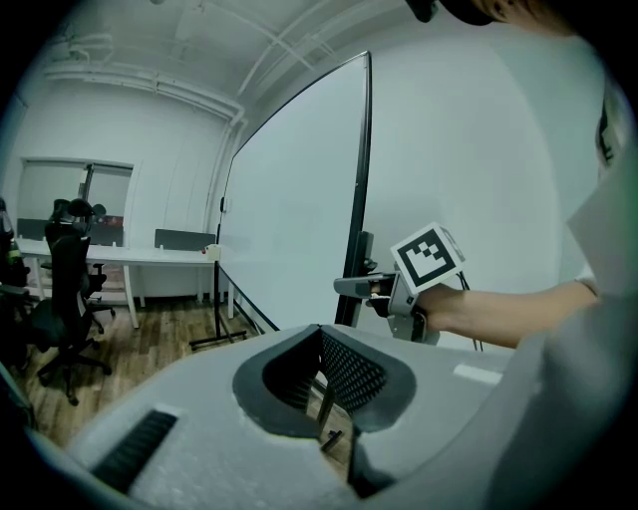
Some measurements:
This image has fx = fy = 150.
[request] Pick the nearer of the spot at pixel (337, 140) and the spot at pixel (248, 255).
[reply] spot at pixel (337, 140)
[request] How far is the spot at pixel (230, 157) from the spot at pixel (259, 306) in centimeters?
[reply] 246.1
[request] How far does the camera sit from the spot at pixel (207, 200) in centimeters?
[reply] 175.4
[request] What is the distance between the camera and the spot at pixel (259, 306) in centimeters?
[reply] 53.9
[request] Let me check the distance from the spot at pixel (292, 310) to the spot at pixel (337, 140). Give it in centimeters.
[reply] 45.7
